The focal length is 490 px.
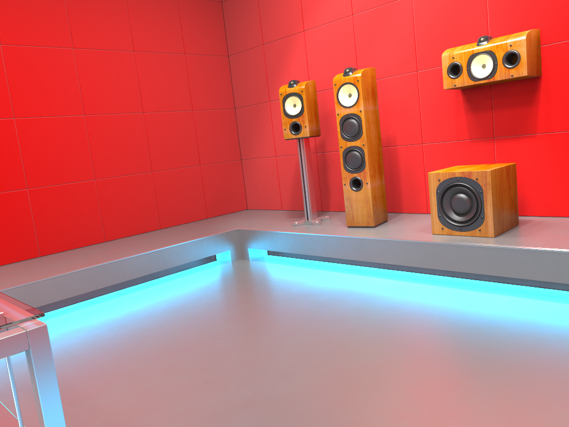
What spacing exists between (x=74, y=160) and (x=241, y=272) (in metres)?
1.55

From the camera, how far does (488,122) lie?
123 inches

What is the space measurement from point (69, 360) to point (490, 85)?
2823 millimetres

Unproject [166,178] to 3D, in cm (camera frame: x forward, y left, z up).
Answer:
(431, 103, 31)

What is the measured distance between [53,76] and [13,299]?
3.40 metres

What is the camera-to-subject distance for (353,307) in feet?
8.26

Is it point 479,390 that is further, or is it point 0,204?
point 0,204

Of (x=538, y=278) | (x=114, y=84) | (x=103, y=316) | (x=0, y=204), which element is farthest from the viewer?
(x=114, y=84)

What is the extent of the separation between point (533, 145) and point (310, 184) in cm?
150

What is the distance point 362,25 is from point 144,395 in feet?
9.69

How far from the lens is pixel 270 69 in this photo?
4.38 meters

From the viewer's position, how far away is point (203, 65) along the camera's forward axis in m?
4.55

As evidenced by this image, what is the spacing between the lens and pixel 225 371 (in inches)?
77.3

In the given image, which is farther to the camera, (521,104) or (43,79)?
(43,79)

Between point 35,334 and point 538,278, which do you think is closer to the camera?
point 35,334

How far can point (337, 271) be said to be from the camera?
128 inches

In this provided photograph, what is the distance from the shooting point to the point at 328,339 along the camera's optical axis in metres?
2.15

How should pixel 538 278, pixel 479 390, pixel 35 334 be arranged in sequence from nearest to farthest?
pixel 35 334
pixel 479 390
pixel 538 278

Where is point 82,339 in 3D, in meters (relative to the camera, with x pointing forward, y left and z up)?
(2.50, 1.02, -0.64)

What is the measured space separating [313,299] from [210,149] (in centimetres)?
236

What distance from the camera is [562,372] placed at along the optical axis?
5.45ft

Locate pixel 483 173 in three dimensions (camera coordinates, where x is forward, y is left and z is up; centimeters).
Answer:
(258, -104, 21)

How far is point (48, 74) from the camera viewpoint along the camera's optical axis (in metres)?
3.60
